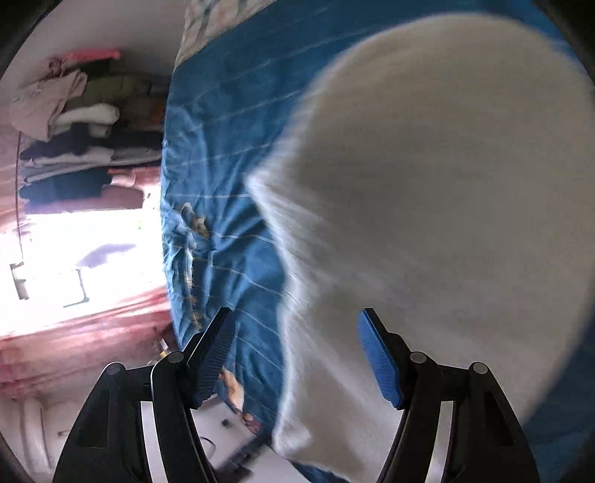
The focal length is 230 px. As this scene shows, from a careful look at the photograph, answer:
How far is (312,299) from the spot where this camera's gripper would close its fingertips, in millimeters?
75

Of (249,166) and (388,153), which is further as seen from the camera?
(249,166)

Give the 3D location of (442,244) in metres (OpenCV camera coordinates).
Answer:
(0.090, -0.004, 0.121)

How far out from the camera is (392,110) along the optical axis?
0.12 meters

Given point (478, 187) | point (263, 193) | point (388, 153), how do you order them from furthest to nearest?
point (263, 193) > point (388, 153) > point (478, 187)

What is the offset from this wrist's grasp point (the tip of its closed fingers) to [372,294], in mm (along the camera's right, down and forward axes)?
(55, -4, 33)

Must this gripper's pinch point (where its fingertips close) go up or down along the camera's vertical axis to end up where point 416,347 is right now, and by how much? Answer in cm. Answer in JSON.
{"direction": "down", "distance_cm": 3.5}

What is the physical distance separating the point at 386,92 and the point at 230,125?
0.616 feet

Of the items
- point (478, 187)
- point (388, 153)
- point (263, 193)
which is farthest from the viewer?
point (263, 193)

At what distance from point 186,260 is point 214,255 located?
0.11m

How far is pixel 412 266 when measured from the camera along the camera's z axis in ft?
0.45

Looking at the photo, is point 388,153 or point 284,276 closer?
point 388,153

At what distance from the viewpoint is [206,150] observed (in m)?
0.28

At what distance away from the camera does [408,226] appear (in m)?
0.13

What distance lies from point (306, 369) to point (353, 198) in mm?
184

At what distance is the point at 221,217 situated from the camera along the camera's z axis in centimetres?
28.0

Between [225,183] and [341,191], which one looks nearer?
[341,191]

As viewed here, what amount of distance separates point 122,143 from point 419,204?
127.2cm

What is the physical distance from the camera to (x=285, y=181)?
0.20 meters

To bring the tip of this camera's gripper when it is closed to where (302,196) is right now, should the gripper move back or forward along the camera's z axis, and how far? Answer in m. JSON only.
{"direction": "forward", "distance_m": 0.061}

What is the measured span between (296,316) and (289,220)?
0.09 metres

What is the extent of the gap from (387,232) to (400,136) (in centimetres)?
6.6

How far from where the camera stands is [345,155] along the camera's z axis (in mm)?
155

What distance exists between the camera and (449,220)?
0.12 metres

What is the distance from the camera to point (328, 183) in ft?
0.56

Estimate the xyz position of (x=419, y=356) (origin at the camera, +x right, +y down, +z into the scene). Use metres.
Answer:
(0.046, 0.040, 0.071)

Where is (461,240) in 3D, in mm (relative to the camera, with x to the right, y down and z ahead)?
(99, -6, 111)
